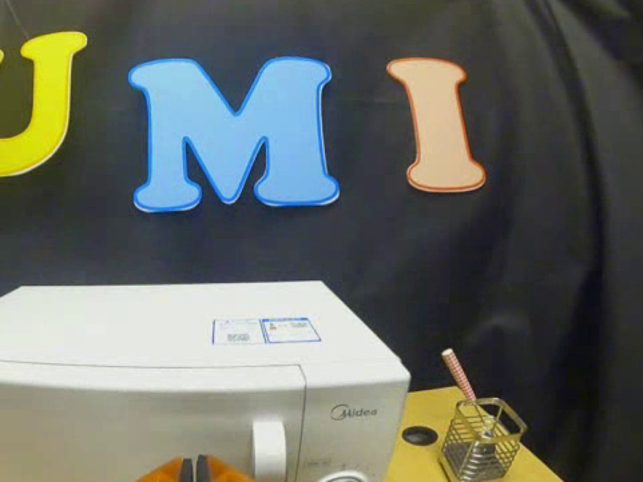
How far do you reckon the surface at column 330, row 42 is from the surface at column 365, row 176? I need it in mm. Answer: 286
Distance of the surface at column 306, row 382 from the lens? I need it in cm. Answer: 24.9
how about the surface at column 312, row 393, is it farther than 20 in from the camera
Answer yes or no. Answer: No
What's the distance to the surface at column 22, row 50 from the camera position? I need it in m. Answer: 0.587
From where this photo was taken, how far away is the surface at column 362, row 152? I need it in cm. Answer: 72.8
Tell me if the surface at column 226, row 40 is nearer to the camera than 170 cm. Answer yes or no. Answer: Yes
